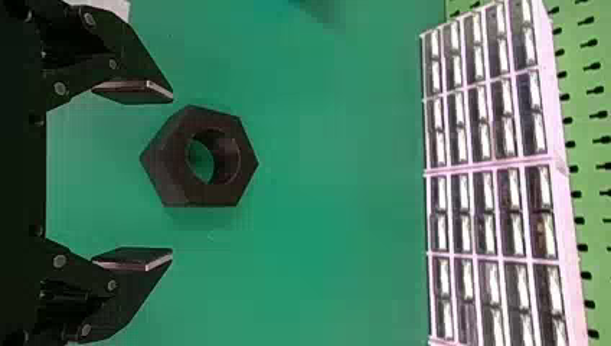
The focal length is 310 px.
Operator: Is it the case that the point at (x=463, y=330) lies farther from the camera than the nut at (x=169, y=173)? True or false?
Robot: True
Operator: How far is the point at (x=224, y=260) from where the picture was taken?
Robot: 32.9 cm
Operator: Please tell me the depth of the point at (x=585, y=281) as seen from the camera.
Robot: 56.7 cm
